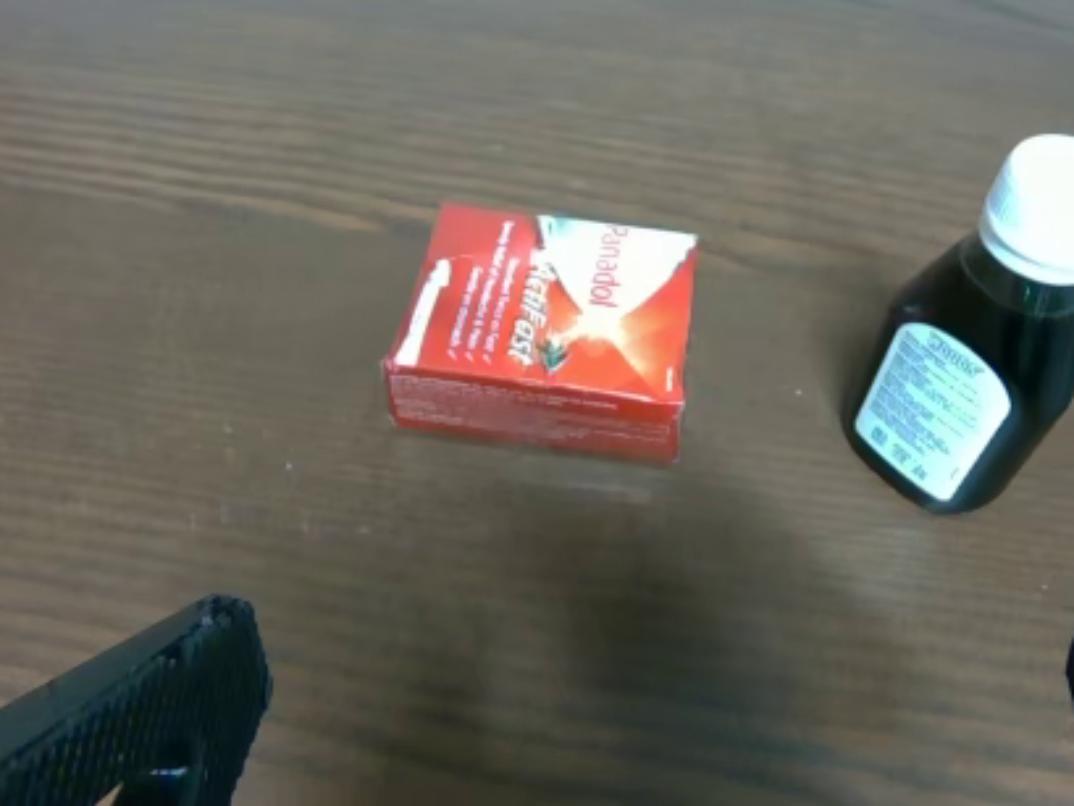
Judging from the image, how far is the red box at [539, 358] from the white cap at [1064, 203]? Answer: Roughly 139 mm
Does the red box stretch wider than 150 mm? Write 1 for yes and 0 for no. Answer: 0
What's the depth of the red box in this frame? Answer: Roughly 242 mm
